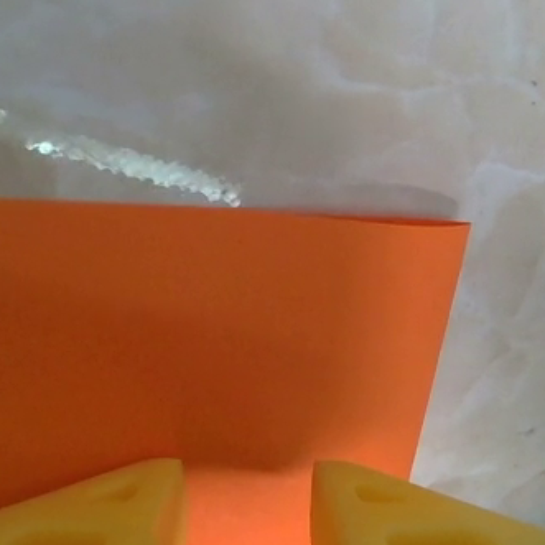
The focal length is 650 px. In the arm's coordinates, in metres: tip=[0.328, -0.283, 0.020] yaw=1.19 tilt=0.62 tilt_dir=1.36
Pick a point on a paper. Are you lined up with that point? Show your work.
Paper: pixel (139, 330)
Spot straight below the gripper: (231, 473)
Gap right in the picture ~ -0.013 m
Gap up in the picture ~ 0.027 m
Picture right, in the arm's axes = (cos(yaw), sin(yaw)) = (cos(1.19), sin(1.19)) = (0.372, 0.928)
Picture up, in the arm's axes = (-sin(yaw), cos(yaw)) = (-0.928, 0.372)
Move = gap right * picture right + gap up * picture up = -0.013 * (0.372, 0.928) + 0.027 * (-0.928, 0.372) = (-0.030, -0.002) m
New position = tip + move = (0.328, -0.283) + (-0.030, -0.002) = (0.298, -0.285) m
Distance to move = sqrt((-0.030)**2 + (-0.002)**2) = 0.030 m
Lined up (within 0.02 m)? 0.030 >= 0.02, so no
